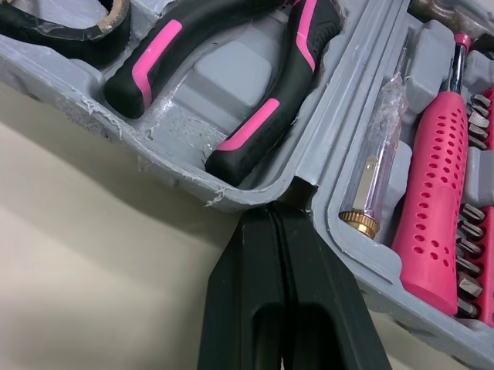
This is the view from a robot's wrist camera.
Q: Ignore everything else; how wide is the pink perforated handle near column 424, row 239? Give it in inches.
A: approximately 0.8 in
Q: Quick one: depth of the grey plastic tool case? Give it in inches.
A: approximately 4.0 in
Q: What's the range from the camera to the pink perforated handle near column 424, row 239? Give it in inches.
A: approximately 3.8 in
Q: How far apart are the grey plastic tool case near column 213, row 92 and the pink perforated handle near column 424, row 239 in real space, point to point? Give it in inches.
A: approximately 3.4 in
